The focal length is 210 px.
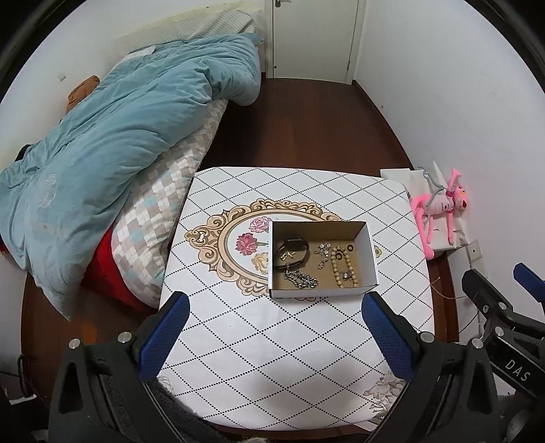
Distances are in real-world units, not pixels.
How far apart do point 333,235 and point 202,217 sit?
0.281 m

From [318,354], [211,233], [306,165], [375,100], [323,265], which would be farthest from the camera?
[375,100]

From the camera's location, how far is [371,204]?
18.16 inches

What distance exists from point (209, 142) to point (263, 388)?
689mm

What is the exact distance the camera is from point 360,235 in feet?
1.237

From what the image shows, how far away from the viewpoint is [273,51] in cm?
149.5

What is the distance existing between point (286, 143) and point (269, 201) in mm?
906

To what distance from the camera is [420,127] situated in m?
0.882

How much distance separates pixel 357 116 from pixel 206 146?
1.412 m

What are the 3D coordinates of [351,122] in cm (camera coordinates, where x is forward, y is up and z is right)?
(138.4, 85.1, 59.6)

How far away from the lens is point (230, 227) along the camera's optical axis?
16.96 inches

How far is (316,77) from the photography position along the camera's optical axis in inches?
68.87

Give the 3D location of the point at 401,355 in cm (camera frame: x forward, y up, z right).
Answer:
(6.4, -5.1, 5.2)

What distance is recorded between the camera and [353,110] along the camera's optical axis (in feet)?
4.884

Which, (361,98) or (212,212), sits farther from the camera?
(361,98)

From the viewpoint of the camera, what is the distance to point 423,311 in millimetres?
336

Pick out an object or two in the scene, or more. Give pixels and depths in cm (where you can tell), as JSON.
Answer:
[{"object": "dark ring", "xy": [350, 248]}, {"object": "patterned table", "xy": [259, 348], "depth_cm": 31.9}, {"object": "beaded bracelet", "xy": [344, 267]}, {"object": "black bangle", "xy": [292, 254]}, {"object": "silver chain", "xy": [301, 278]}, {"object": "open white cardboard box", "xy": [370, 252], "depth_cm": 33.6}]

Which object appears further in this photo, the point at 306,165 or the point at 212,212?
the point at 306,165
